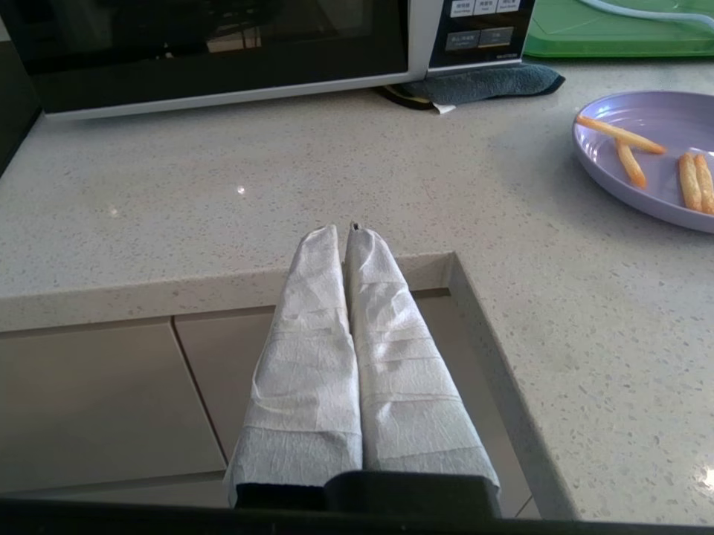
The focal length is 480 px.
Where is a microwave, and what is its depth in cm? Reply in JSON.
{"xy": [121, 56], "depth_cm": 44.3}
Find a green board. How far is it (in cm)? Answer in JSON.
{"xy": [574, 32], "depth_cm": 54.9}
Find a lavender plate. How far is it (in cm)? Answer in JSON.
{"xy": [709, 125], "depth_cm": 42.5}
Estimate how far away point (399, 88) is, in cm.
50.7
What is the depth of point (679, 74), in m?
0.517
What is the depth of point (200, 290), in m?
0.354
